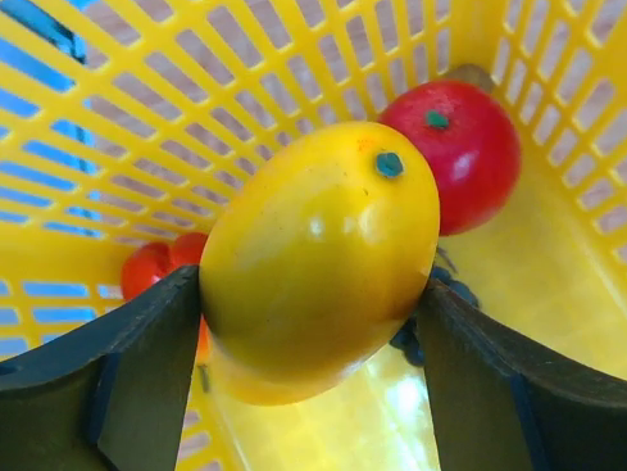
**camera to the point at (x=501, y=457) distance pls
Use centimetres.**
8.2 centimetres.

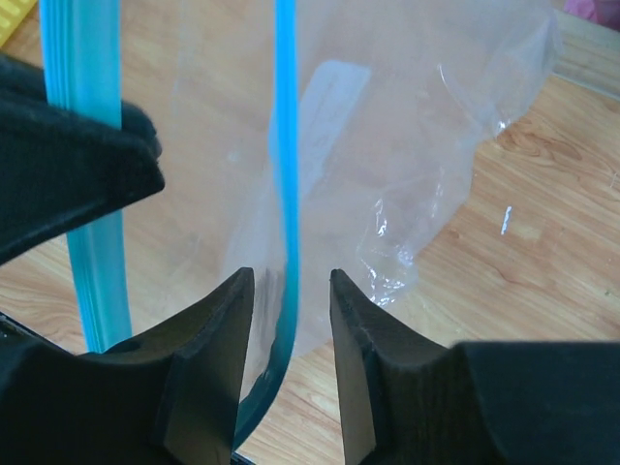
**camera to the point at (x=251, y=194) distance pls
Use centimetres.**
33.8 centimetres.

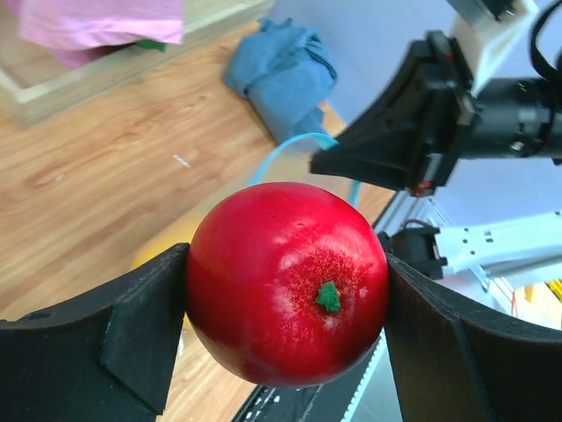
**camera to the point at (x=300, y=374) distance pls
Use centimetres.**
10.7 centimetres.

